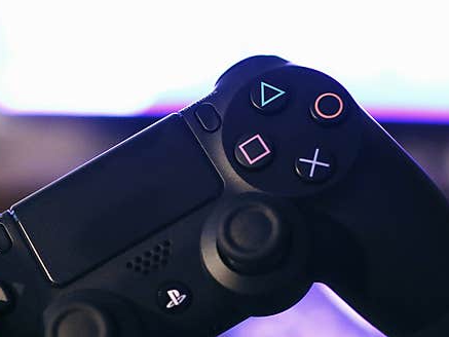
[request] How far is the black game controller at pixel (x=189, y=274) from where the picture was taken? I need it in cm.
[reply] 37.5 centimeters
[request] Please report the distance between the lens and the touchpad at pixel (x=117, y=198). I need it in cm.
[reply] 37.2 centimeters
[request] Estimate the distance from the camera to pixel (x=66, y=308). I need it in cm.
[reply] 36.6 centimeters
[request] Are the camera and pixel (x=310, y=233) more than 20 centimeters apart?
[reply] Yes
[request] Tell me how far into the scene pixel (x=199, y=289) sits, measured from the camera. I need it in cm.
[reply] 37.6 centimeters
[request] Depth estimate for pixel (x=338, y=208), please. I need it in cm.
[reply] 38.1 centimeters
[request] how far between the touchpad at pixel (x=117, y=198) and pixel (x=338, y=208)
I need it in cm.
[reply] 6.6 centimeters
